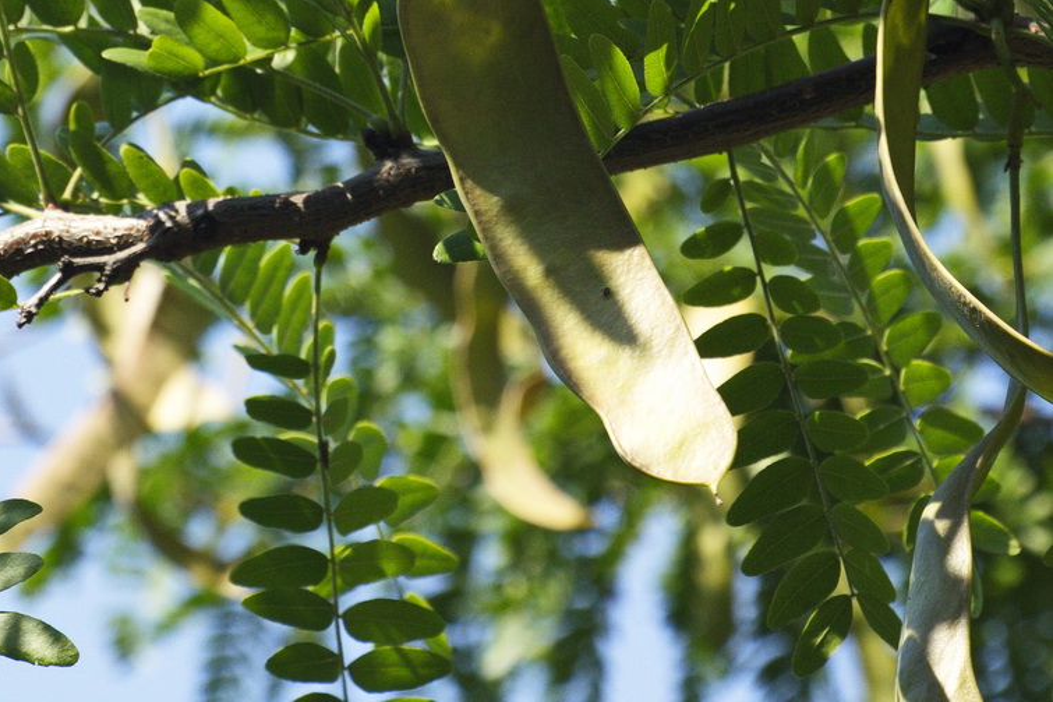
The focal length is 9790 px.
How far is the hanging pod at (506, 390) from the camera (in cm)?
252.3
